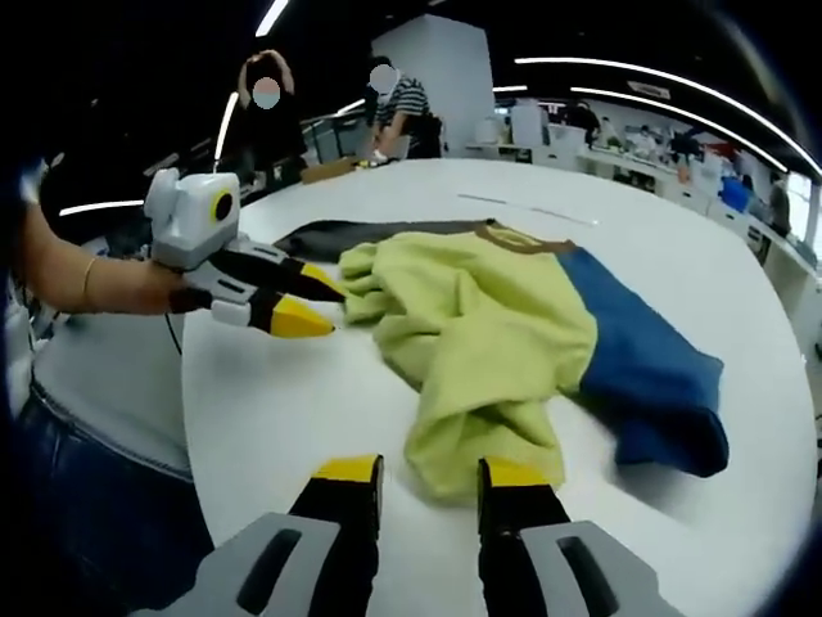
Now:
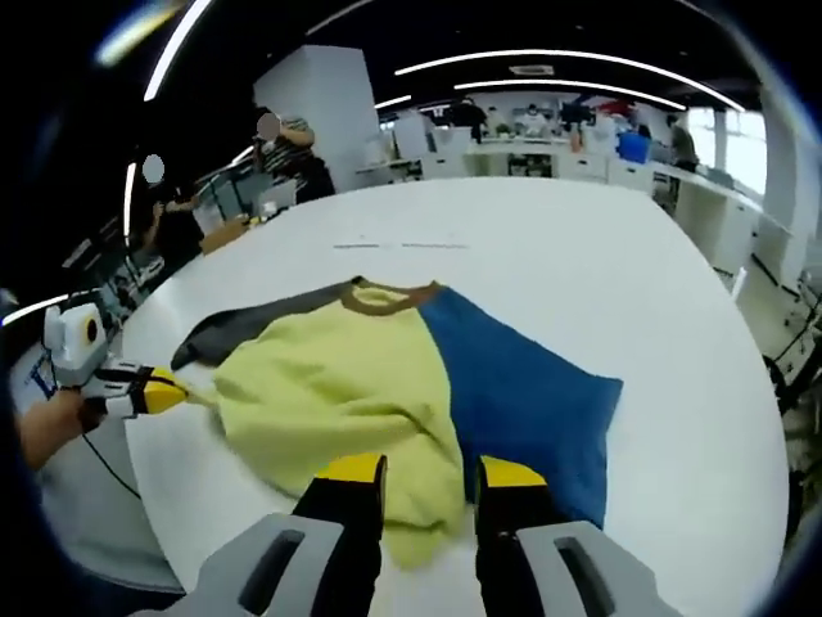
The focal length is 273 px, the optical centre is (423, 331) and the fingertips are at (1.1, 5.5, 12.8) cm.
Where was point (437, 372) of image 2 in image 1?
[578, 310]
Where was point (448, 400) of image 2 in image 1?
[593, 334]
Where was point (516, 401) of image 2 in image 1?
[649, 349]
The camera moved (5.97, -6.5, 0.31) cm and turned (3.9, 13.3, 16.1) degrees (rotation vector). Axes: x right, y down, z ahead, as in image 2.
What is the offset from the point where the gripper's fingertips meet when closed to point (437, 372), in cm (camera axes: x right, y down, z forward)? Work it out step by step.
Same point in image 1: (578, 310)
Lens distortion: too large to triangulate
Estimated depth ≈ 21.8 cm
Right of the camera = (x - centre x) · depth / focal length = (437 - 423) · 21.8 / 273 = 1.1 cm
Down from the camera = (y - centre y) · depth / focal length = (372 - 331) · 21.8 / 273 = 3.3 cm
Offset = (right, down, depth) - fingertips = (1.1, 3.3, 21.8) - (1.1, 5.5, 12.8) = (0.0, -2.2, 9.0) cm
Between the fingers? no
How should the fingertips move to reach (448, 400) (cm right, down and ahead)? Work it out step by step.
Same point in image 1: (593, 334)
Lens distortion: too large to triangulate
Estimated depth ≈ 19.2 cm
Right of the camera ≈ 1.8 cm
Down from the camera ≈ 5.0 cm
Offset = (right, down, depth) - fingertips = (1.8, 5.0, 19.2) - (1.1, 5.5, 12.8) = (0.7, -0.5, 6.4) cm
Between the fingers? no
